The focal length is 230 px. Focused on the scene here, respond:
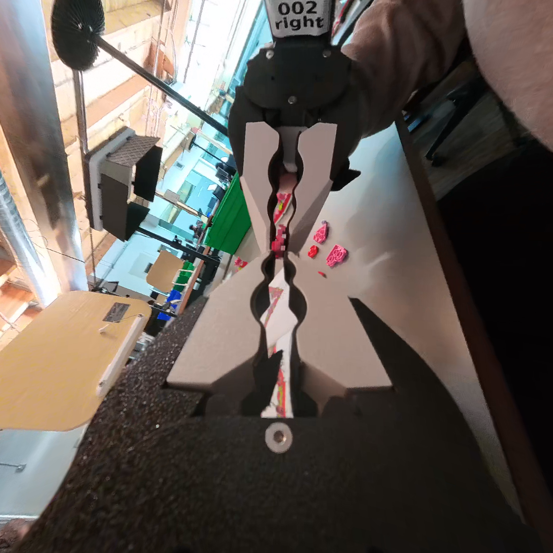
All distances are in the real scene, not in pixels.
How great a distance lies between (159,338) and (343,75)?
196 millimetres

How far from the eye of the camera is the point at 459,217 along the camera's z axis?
0.870ft

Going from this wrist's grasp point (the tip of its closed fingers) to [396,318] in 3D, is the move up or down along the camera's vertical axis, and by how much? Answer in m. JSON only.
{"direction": "down", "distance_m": 0.043}

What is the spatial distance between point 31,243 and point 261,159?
14.115ft

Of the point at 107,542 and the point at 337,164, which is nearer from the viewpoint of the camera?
the point at 107,542

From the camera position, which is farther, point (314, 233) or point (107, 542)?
point (314, 233)

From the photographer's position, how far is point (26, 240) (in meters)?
2.909

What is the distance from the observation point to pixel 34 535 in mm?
41

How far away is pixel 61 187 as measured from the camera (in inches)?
108.00

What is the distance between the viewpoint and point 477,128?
109.7 centimetres

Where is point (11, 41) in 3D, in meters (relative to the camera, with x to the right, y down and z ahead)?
(-1.891, -1.677, 1.655)

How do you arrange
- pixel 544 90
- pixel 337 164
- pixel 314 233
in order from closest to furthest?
pixel 544 90 → pixel 337 164 → pixel 314 233

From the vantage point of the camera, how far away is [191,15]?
15.558ft

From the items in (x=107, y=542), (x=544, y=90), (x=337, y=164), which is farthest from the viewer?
(x=337, y=164)

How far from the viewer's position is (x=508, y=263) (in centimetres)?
20.5

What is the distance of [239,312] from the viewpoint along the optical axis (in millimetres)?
88

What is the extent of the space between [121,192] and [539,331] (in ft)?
2.570

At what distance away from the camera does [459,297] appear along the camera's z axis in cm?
13.3

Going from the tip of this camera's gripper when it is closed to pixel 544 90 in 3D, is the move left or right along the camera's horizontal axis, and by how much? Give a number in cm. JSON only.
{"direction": "right", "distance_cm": 11.2}

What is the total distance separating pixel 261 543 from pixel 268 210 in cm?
15.1

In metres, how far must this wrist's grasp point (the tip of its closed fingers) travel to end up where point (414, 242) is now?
0.102

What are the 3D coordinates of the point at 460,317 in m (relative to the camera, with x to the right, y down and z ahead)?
(0.099, 0.022, 0.124)

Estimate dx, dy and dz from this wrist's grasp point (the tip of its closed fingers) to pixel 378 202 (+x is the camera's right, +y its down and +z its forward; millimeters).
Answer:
(99, -57, 74)

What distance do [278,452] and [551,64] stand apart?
0.170 m

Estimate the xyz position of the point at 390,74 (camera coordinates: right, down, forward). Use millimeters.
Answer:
(100, -177, 204)

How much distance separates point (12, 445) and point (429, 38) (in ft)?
27.385

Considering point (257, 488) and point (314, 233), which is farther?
point (314, 233)
